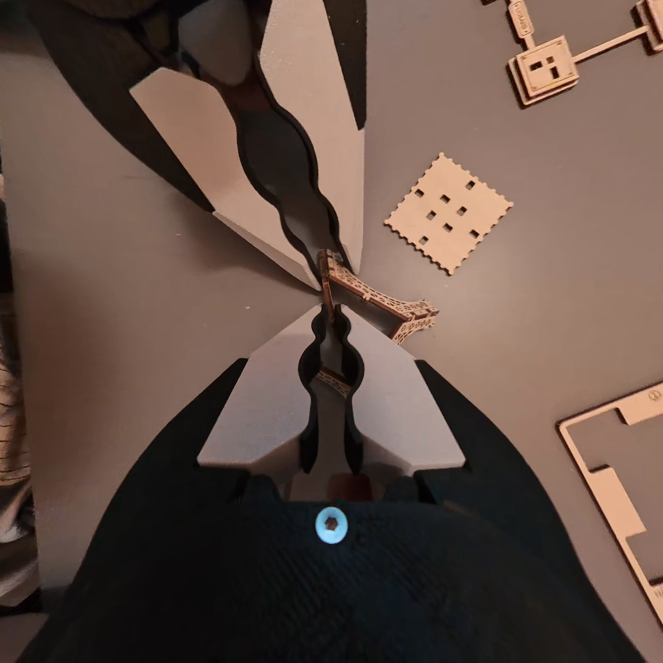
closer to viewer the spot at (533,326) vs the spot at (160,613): The spot at (160,613).
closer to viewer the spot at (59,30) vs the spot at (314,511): The spot at (314,511).
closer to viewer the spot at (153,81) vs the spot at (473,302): The spot at (153,81).
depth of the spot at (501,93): 14.4 centimeters.
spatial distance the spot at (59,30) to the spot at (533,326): 20.8 centimeters.
